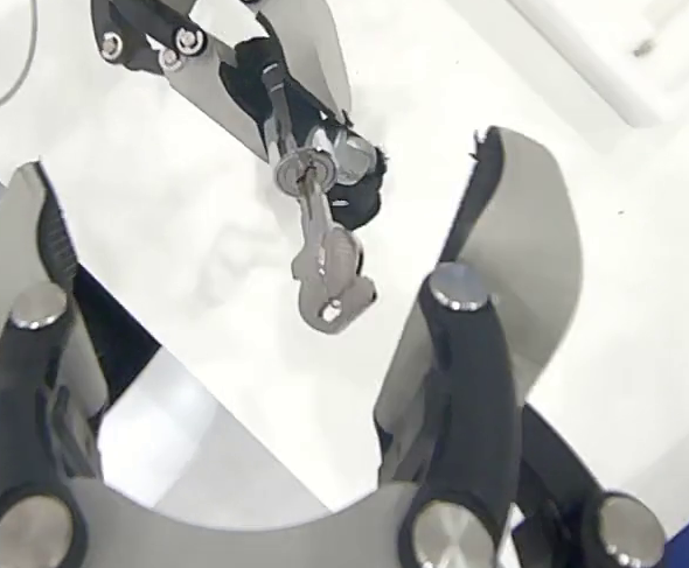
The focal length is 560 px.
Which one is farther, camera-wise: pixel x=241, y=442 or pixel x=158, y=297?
pixel x=241, y=442
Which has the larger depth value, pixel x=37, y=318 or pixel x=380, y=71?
pixel x=380, y=71
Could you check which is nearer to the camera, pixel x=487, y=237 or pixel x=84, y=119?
pixel x=487, y=237
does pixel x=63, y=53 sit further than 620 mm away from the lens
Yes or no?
no
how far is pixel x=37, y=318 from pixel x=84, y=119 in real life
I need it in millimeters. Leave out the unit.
406
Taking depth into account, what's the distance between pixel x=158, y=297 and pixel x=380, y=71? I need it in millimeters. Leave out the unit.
263
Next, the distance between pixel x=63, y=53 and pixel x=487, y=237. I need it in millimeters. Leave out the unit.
443
